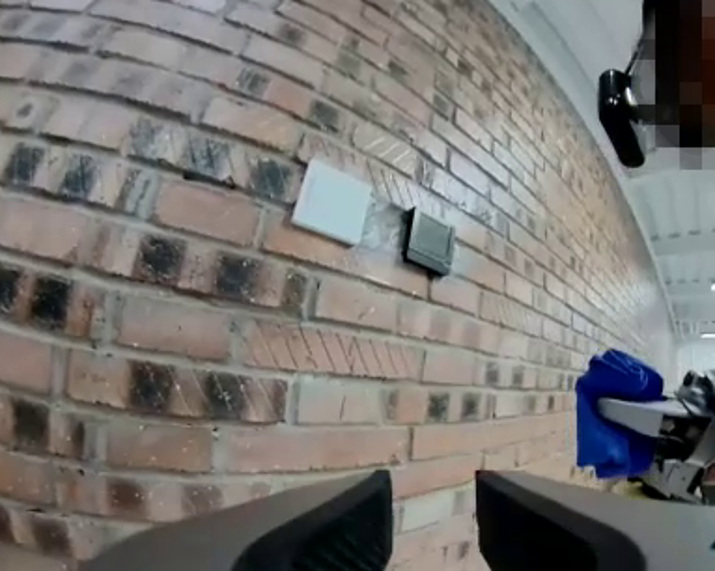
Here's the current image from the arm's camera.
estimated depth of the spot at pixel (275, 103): 35.2 cm
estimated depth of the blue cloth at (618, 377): 20.6 cm
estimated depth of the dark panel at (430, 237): 42.4 cm
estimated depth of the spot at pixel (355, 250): 37.7 cm
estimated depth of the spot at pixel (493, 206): 53.9 cm
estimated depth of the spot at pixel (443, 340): 42.4 cm
